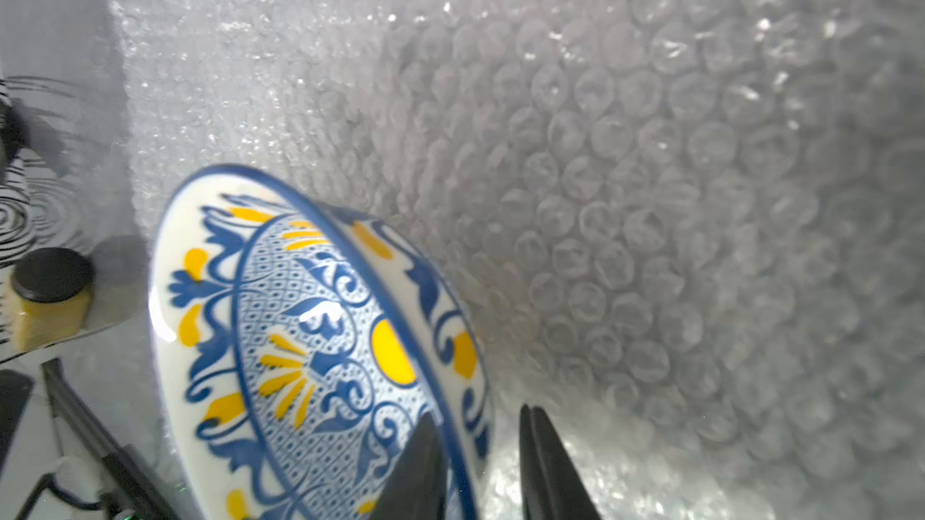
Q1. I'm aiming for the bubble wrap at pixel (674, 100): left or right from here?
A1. right

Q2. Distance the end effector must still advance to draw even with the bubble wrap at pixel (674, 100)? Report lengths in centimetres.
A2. 2 cm

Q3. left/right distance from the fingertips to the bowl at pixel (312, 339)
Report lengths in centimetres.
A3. 6 cm to the left

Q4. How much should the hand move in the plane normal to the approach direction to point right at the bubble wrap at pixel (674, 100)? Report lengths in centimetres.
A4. 4 cm to the right; 7 cm up

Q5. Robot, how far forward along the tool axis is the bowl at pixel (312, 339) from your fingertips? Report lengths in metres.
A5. 0.04 m

